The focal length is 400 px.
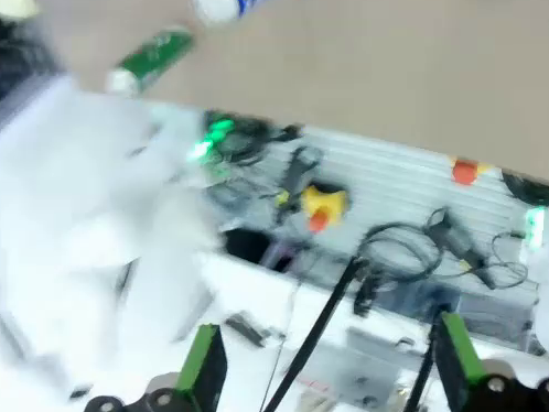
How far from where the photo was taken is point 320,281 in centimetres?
104.3

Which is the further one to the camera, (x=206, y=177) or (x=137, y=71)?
(x=206, y=177)

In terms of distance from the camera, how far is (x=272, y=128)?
76.4cm

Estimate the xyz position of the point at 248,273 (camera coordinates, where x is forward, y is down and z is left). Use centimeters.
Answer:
(113.6, 19.4, 7.6)

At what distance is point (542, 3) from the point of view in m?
0.277

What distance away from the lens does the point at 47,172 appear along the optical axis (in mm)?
1478

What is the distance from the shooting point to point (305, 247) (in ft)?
3.431

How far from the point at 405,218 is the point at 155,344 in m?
1.987

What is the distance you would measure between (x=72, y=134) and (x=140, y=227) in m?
1.106

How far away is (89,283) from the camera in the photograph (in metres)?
0.669

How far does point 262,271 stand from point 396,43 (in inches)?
31.23

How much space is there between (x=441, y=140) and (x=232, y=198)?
63.5 cm

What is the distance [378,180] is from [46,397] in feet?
2.461

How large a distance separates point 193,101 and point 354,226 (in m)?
0.451

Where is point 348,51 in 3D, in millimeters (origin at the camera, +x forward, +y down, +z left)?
(431, -179, -84)

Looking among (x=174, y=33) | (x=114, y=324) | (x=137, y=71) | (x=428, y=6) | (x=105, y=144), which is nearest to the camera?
(x=428, y=6)

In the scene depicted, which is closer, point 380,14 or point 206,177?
point 380,14

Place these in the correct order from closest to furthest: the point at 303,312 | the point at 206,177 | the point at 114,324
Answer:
1. the point at 114,324
2. the point at 206,177
3. the point at 303,312

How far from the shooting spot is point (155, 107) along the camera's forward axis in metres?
0.861

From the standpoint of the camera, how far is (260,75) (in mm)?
523

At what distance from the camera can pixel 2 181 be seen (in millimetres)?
1328

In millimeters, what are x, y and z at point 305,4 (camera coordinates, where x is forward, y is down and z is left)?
(408, -225, -32)

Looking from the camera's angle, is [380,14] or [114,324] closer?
[380,14]
